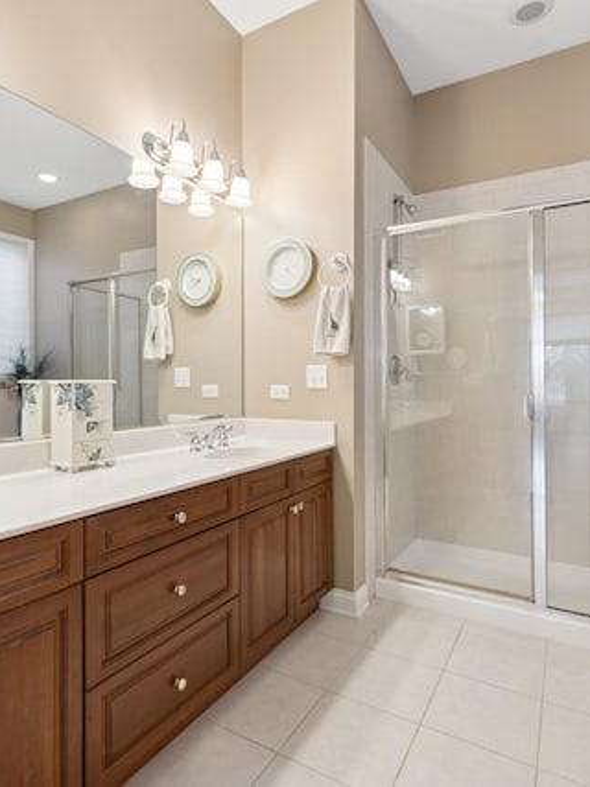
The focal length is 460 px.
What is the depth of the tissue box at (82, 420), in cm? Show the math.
Edge pixels: (82, 380), (82, 470)
True size ≈ 31.6 cm
Size in pixels = 470 - 380 = 90 px
Distance from the camera = focal length * true size / size in pixels = 460 * 31.6 / 90 = 161.5 cm
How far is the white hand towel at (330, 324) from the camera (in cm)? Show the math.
Edge pixels: (334, 284), (331, 356)
True size ≈ 34.6 cm
Size in pixels = sqrt((334 - 331)^2 + (356 - 284)^2) = 72 px
Distance from the camera = focal length * true size / size in pixels = 460 * 34.6 / 72 = 221.1 cm
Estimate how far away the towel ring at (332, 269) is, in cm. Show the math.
Edge pixels: (317, 272), (353, 271)
True size ≈ 17.8 cm
Size in pixels = sqrt((353 - 317)^2 + (272 - 271)^2) = 36 px
Distance from the camera = focal length * true size / size in pixels = 460 * 17.8 / 36 = 227.4 cm
